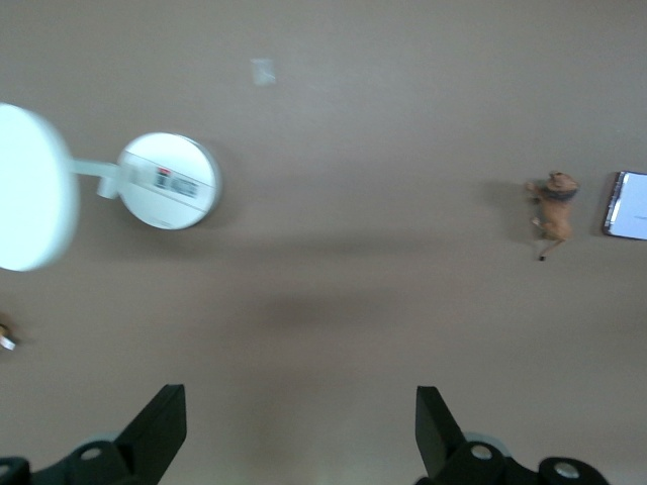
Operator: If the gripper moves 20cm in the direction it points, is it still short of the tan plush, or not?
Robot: Yes.
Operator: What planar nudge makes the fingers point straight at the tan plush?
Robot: Right 29.2cm, up 9.6cm.
